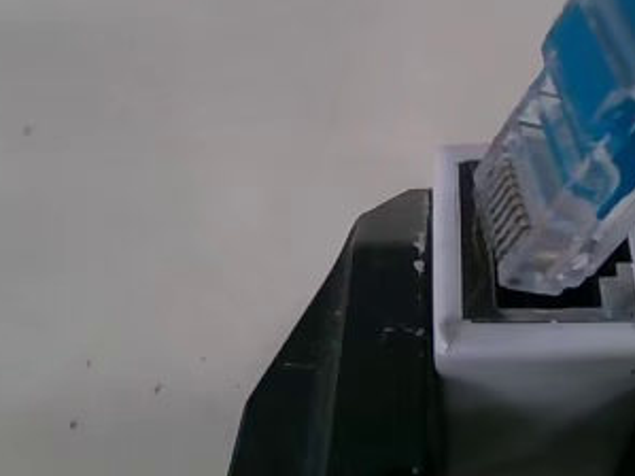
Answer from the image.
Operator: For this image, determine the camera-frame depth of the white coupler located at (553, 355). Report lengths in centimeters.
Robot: 6.3 cm
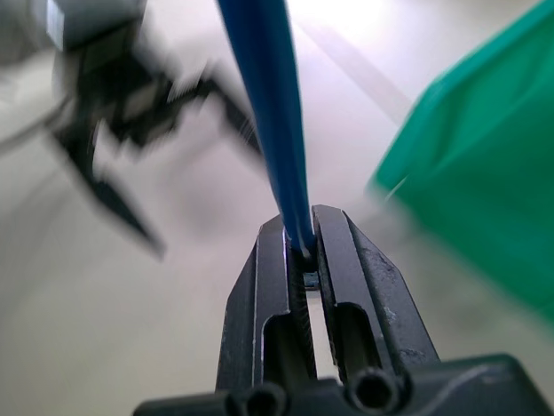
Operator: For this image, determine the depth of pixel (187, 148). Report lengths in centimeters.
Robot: 25.8 cm
